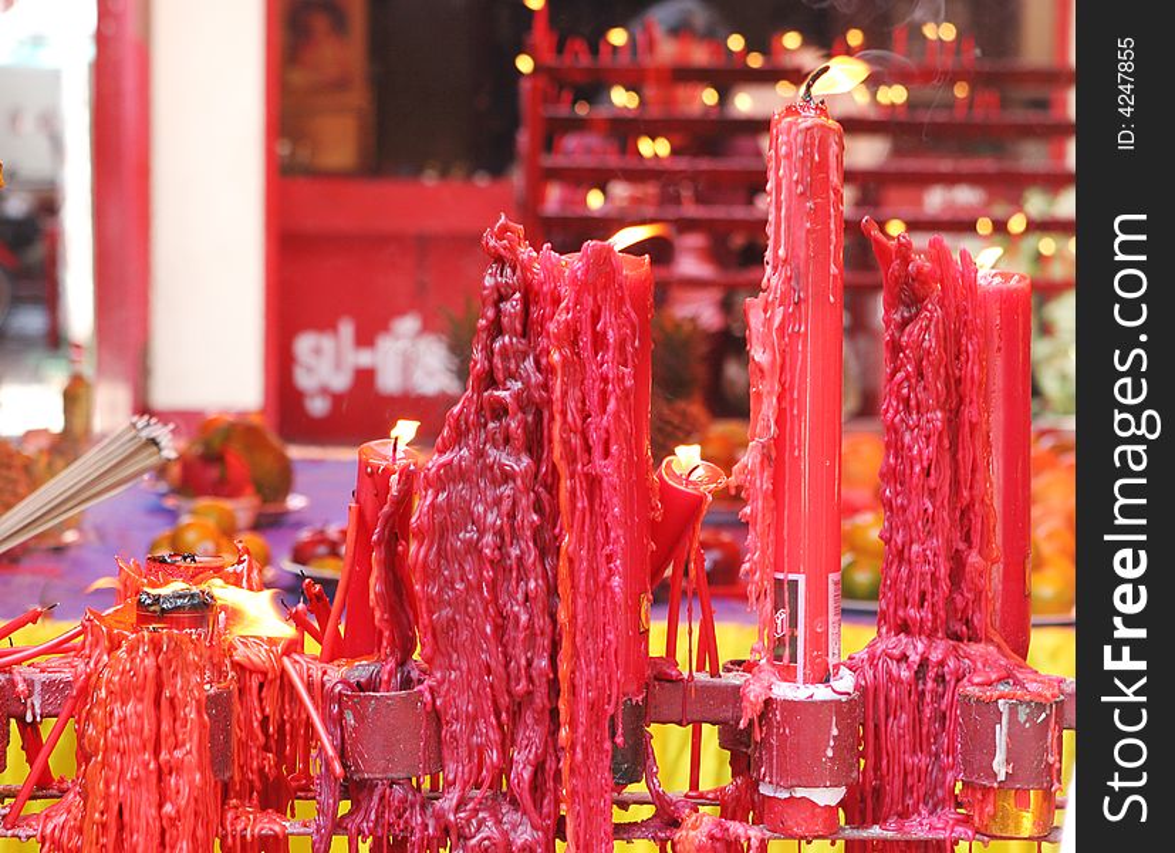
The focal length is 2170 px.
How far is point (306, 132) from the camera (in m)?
3.047
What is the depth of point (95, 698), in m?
1.328
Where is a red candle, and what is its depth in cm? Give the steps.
Position in the image: (799, 397)
Edge pixels: (794, 678), (811, 81)
Size in the image = sqrt((811 - 794)**2 + (678 - 81)**2) = 597 px
True size ~ 37.2 cm
Depth = focal length * true size / size in the image = 2170 * 37.2 / 597 = 135.2 cm
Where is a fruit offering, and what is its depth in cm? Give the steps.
Position in the image: (233, 462)
Edge pixels: (176, 461), (290, 464)
Size in the image = sqrt((290 - 176)**2 + (464 - 461)**2) = 114 px
True size ~ 13.2 cm
Depth = focal length * true size / size in the image = 2170 * 13.2 / 114 = 251.3 cm
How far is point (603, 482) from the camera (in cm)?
133.0
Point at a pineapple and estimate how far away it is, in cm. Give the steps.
Position in the image: (677, 384)
Edge pixels: (671, 454), (677, 317)
Size in the image = sqrt((677 - 671)**2 + (454 - 317)**2) = 137 px
True size ~ 13.9 cm
Depth = focal length * true size / size in the image = 2170 * 13.9 / 137 = 220.2 cm
